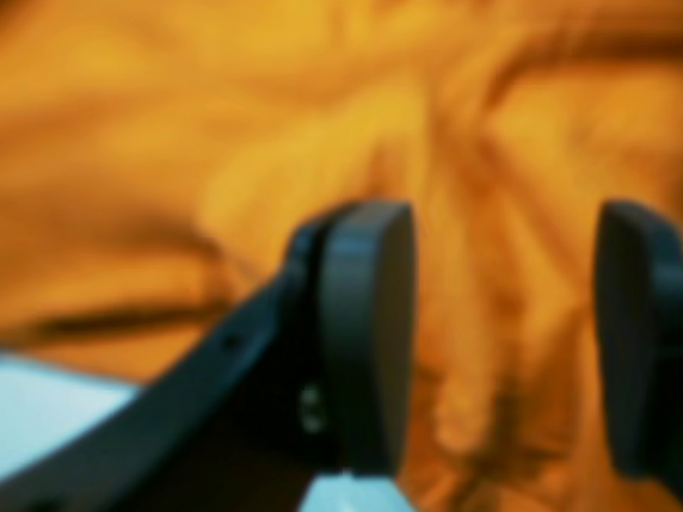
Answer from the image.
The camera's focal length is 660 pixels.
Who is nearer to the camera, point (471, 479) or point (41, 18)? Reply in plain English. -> The closer one is point (471, 479).
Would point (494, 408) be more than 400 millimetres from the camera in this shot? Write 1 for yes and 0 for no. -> 0
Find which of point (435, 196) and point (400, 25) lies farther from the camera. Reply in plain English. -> Point (400, 25) is further away.
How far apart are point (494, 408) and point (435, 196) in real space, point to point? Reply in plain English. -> 66 millimetres
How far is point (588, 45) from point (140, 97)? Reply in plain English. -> They're about 156 millimetres apart.
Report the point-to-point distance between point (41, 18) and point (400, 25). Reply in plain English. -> Straight line: 154 millimetres.
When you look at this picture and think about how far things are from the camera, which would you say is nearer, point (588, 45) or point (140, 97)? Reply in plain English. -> Point (588, 45) is closer.
